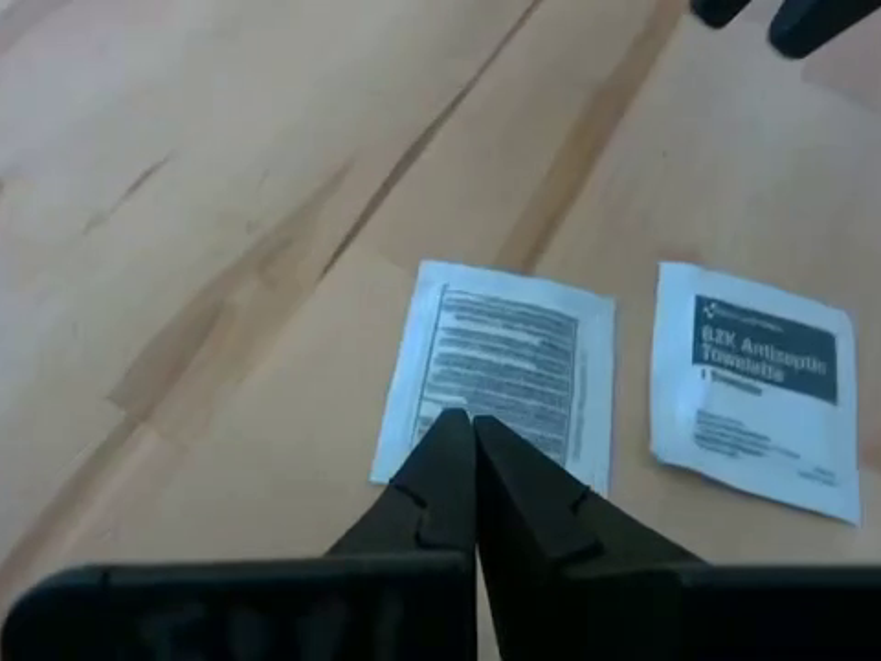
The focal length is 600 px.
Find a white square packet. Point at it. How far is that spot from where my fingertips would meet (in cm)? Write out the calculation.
Where the fingertips would meet: at (478, 439), depth ≈ 11.0 cm
White square packet: at (755, 346), depth ≈ 14.8 cm
Ahead = object depth - fingertip depth = 14.8 - 11.0 = 3.8 cm
Right of the fingertips ≈ 7.3 cm
Down from the fingertips ≈ -1.6 cm
Straight-line distance = √(ahead² + right² + down²) = √(3.8² + 7.3² + (-1.6)²) = 8.4 cm
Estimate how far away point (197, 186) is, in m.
0.154
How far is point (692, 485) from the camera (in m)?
0.132
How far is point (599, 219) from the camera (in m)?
0.161
